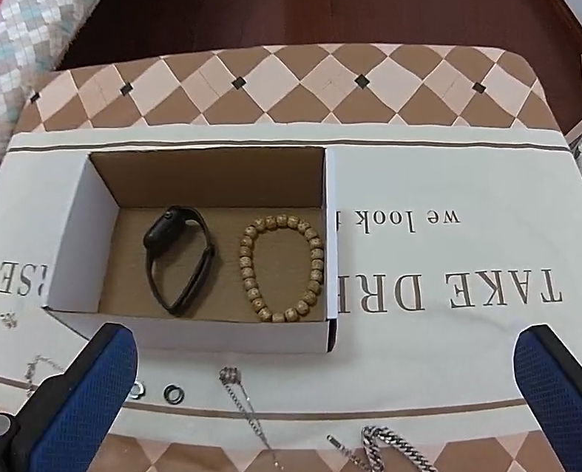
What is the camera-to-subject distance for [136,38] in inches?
47.11

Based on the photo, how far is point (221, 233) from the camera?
1.158 ft

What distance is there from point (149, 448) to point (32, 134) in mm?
335

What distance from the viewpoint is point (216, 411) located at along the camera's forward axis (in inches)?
11.45

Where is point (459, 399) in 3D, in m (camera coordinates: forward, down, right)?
(0.285, 0.114, 0.113)

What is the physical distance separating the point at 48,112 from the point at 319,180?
0.32m

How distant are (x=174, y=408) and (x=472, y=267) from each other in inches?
9.49

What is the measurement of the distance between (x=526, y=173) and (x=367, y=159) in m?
0.15

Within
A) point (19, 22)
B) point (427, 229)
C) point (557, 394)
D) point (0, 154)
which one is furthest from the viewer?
point (19, 22)

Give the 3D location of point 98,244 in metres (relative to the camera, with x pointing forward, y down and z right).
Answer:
(0.330, 0.008, -0.148)

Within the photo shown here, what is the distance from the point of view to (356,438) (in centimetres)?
27.8

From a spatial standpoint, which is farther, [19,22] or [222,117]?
[19,22]

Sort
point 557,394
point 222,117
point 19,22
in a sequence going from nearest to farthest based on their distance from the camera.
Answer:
1. point 557,394
2. point 222,117
3. point 19,22

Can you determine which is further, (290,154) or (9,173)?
(9,173)

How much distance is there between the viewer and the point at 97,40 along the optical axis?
1.21m

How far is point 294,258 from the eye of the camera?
339mm

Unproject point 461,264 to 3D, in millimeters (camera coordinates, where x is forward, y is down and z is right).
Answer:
(331, 23, 130)

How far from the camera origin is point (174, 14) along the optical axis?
1.24 m

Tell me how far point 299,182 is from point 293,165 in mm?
20

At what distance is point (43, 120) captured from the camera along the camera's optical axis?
1.410 feet

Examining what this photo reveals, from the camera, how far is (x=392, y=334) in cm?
31.0

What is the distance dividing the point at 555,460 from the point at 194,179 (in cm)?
33.5

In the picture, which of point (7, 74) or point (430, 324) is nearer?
point (430, 324)
